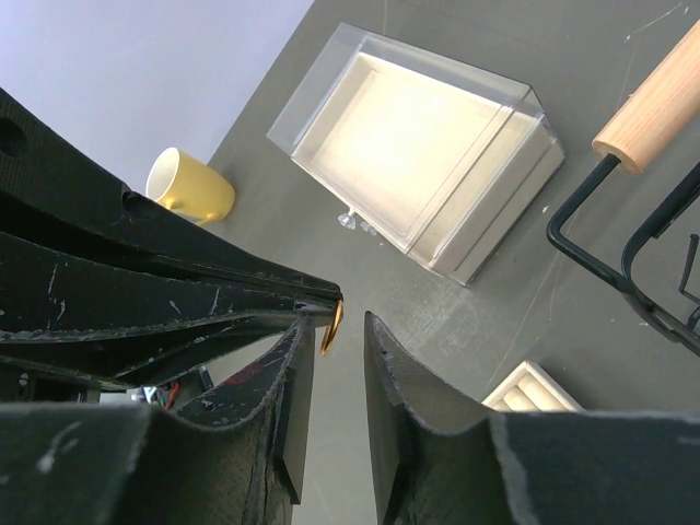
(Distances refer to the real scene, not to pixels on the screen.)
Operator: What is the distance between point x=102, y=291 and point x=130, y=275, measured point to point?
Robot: 0.01 m
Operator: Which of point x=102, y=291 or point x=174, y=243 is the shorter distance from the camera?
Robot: Point x=102, y=291
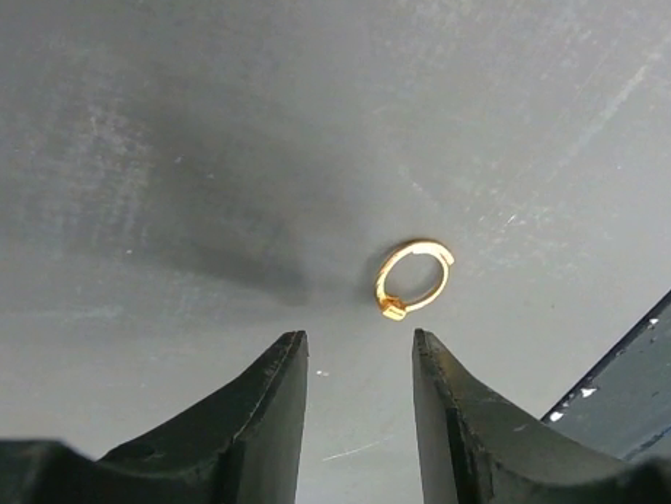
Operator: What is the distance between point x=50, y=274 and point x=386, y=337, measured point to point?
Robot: 0.09 m
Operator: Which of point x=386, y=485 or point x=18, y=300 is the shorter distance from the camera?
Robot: Point x=18, y=300
